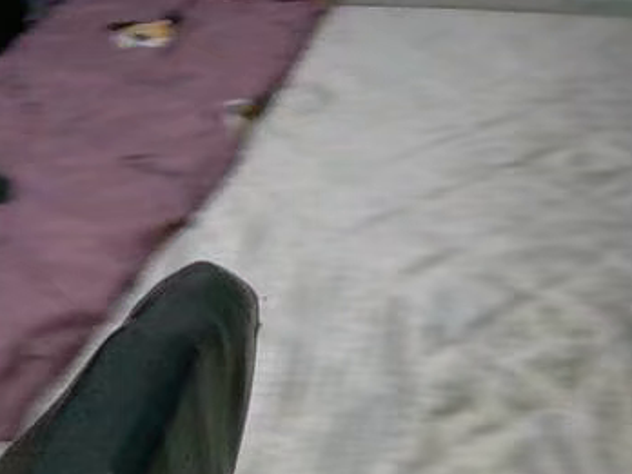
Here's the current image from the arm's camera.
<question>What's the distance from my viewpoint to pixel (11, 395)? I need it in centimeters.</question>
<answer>~59.9 cm</answer>
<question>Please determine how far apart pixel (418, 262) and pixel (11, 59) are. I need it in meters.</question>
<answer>~0.736 m</answer>
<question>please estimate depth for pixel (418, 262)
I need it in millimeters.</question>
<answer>~734 mm</answer>
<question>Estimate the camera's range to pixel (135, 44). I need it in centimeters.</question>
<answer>~117.1 cm</answer>
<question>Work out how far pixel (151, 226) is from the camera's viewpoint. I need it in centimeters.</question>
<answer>~78.8 cm</answer>
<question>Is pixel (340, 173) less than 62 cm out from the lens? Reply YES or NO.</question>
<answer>NO</answer>
